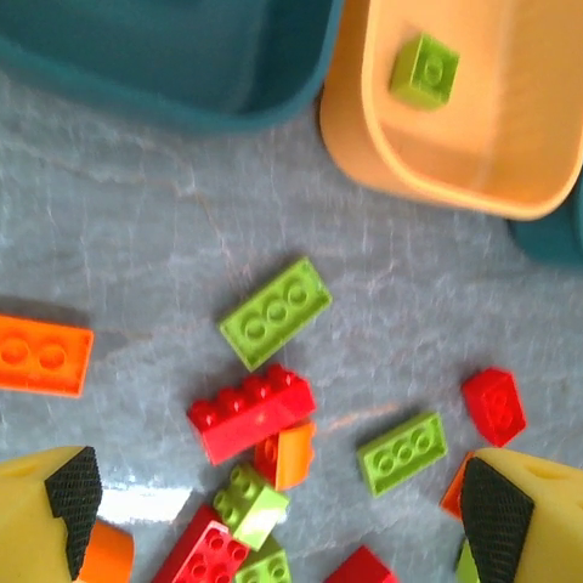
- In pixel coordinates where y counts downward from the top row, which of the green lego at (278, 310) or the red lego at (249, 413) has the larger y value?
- The red lego
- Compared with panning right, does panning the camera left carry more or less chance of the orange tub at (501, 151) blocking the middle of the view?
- Less
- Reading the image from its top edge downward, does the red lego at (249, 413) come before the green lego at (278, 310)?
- No
